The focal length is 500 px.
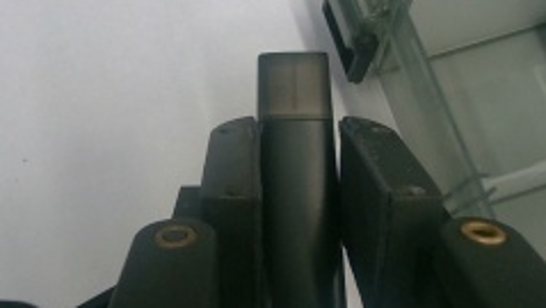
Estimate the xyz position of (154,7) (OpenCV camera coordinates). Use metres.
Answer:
(-0.040, -0.049, 0.167)

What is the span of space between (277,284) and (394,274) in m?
0.024

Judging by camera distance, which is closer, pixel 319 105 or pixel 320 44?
pixel 319 105

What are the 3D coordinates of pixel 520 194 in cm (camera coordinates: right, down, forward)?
(7.1, 1.2, 14.4)

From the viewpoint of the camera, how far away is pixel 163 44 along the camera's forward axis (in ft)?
0.534

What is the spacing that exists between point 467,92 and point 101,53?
4.60 inches

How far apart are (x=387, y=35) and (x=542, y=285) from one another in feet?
0.262

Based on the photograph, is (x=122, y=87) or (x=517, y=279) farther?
(x=122, y=87)

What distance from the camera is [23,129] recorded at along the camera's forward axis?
0.156 metres

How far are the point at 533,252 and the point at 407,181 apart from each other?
0.021m

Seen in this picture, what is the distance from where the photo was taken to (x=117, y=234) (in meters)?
0.145

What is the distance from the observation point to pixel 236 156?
0.093 meters

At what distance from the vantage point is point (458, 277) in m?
0.067

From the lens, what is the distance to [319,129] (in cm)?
10.3

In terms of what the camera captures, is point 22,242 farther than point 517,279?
Yes

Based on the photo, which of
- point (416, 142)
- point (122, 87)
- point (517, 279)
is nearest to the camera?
point (517, 279)

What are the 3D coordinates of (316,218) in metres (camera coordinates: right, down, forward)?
(0.008, 0.013, 0.097)

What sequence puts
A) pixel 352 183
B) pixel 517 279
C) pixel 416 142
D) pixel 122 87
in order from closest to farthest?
1. pixel 517 279
2. pixel 352 183
3. pixel 416 142
4. pixel 122 87

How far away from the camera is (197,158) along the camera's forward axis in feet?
0.497

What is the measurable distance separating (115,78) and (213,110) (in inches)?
1.35

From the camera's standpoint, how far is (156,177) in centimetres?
15.0

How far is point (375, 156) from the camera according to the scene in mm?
89

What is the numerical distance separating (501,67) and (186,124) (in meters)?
0.099
